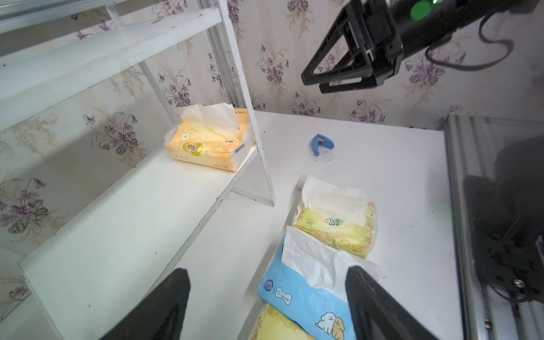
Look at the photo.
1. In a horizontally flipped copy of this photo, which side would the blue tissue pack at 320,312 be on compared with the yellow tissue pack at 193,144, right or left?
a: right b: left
b
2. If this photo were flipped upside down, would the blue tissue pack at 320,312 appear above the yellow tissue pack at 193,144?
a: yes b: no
a
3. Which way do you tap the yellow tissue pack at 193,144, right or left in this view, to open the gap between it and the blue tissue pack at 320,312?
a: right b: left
b
